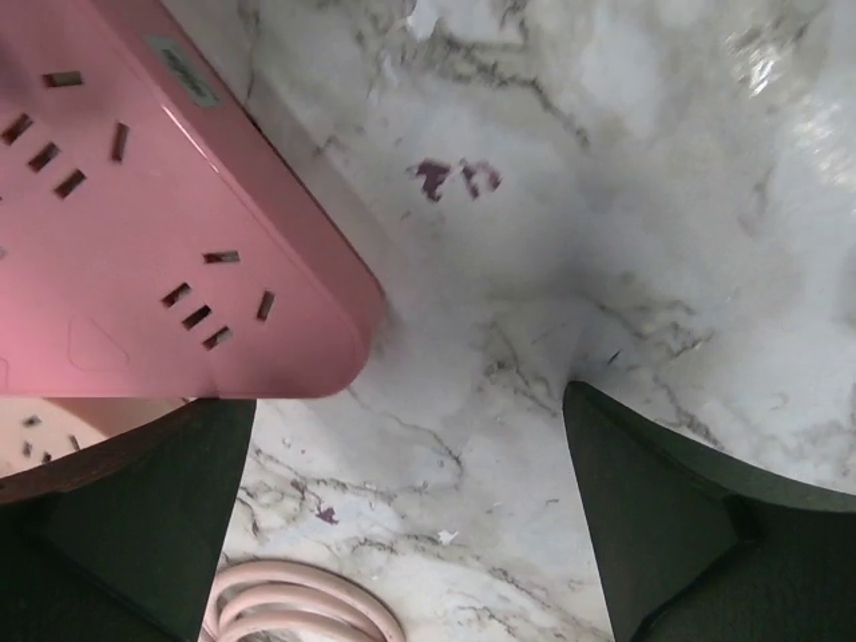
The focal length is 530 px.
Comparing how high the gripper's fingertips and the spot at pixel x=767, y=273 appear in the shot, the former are lower.
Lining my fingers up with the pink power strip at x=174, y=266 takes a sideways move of 5 centimeters to the left.
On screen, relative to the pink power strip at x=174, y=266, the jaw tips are lower.
